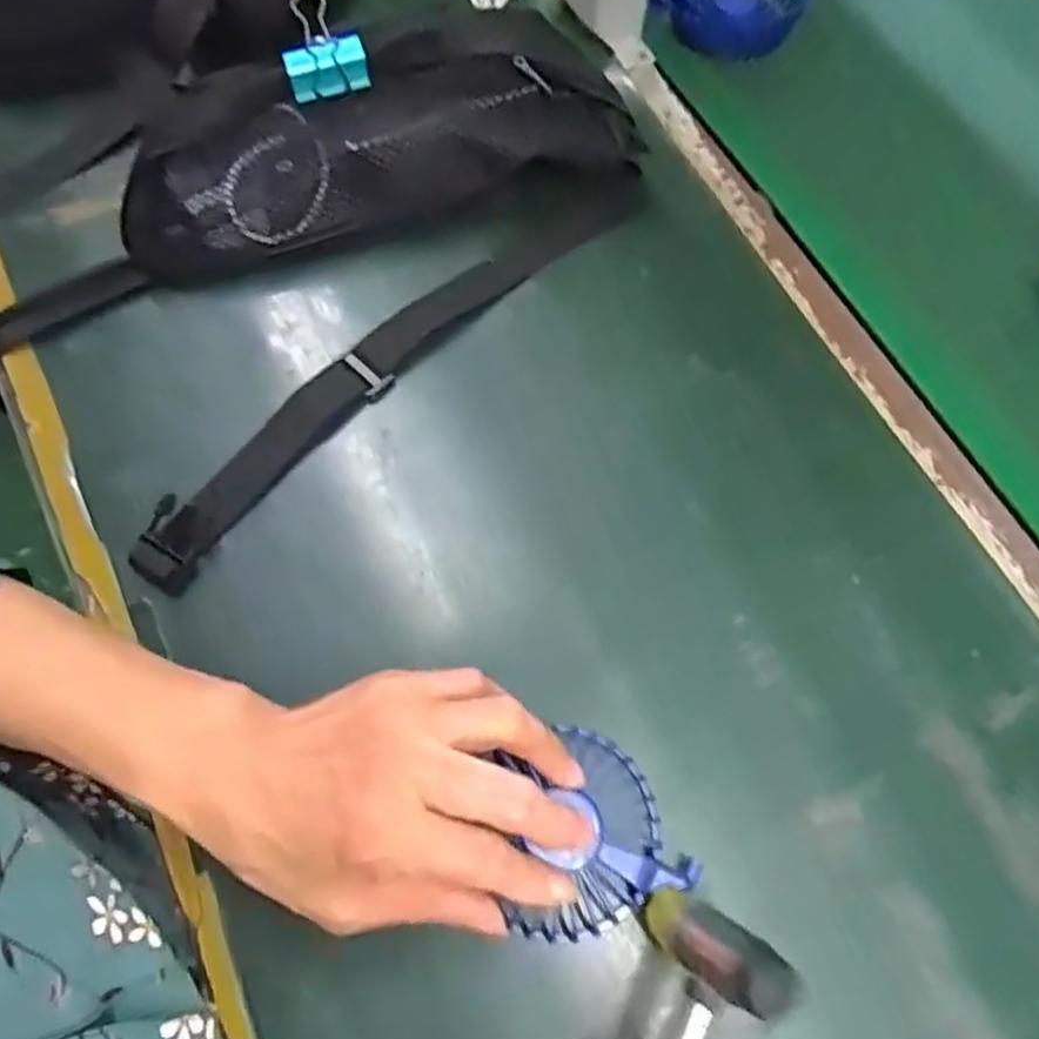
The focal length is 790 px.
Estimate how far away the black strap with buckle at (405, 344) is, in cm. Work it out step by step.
Endpoints: (138, 575), (627, 168)
Physical size ≈ 34.9 cm
Apparent size = √((627 - 138)² + (575 - 168)²) = 636 px
Depth = focal length · physical size / apparent size = 790 · 34.9 / 636 = 43.4 cm
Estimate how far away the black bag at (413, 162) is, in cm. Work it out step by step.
Endpoints: (120, 230), (610, 81)
Physical size ≈ 28.7 cm
Apparent size = √((610 - 120)² + (230 - 81)²) = 512 px
Depth = focal length · physical size / apparent size = 790 · 28.7 / 512 = 44.3 cm
